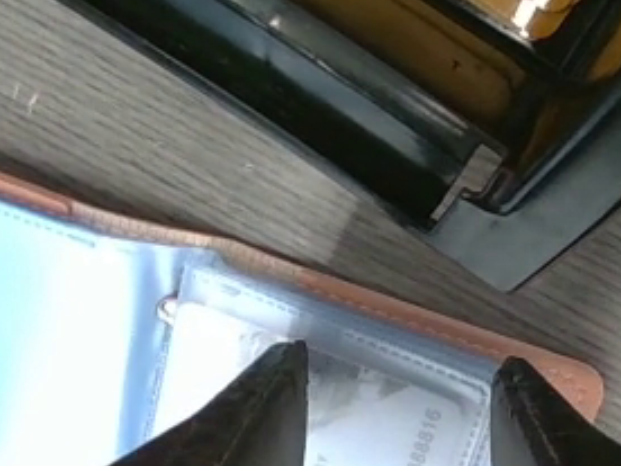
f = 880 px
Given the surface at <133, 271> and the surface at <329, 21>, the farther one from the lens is the surface at <133, 271>.
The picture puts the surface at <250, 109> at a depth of 120 mm.
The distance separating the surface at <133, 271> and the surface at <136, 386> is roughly 23 mm.
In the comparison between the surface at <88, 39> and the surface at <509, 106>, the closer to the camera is the surface at <509, 106>.
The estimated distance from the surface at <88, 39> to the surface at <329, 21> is 71 mm.
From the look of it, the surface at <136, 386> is 172 mm from the camera.
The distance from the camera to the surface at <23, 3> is 165 mm.
